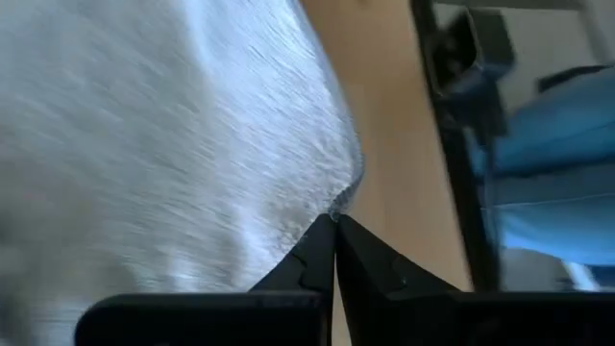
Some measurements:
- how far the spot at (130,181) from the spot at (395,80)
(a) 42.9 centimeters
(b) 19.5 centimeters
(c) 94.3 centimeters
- b
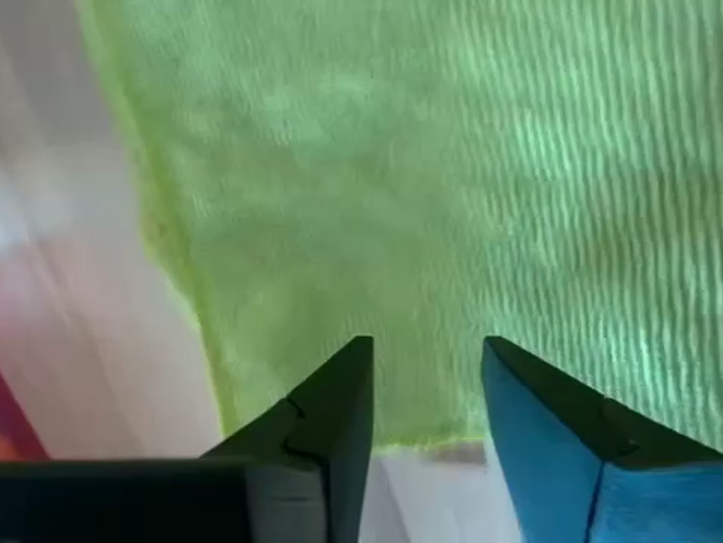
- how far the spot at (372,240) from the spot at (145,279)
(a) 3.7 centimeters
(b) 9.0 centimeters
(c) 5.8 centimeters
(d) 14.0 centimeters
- b
